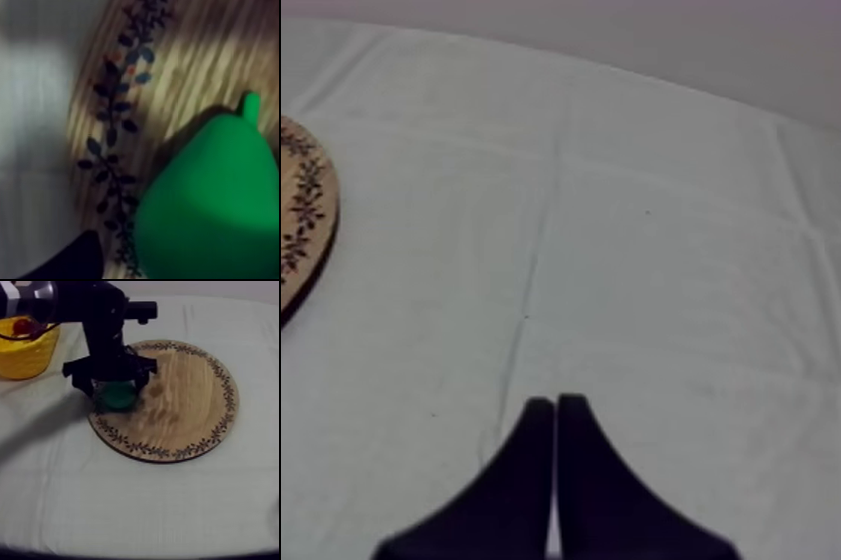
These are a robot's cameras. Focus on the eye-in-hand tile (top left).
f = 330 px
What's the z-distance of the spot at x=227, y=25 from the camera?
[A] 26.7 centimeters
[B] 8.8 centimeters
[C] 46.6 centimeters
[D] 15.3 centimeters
[D] 15.3 centimeters
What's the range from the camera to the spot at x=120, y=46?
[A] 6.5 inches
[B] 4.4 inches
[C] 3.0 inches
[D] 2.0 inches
[A] 6.5 inches
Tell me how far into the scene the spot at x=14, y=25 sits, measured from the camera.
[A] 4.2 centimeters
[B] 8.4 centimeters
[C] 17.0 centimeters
[C] 17.0 centimeters
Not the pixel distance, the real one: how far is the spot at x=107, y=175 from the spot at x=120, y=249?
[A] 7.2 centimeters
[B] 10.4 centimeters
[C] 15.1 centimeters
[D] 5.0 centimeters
[D] 5.0 centimeters
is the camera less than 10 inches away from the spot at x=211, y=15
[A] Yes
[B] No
[A] Yes
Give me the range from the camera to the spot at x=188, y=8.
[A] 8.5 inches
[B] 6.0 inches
[B] 6.0 inches
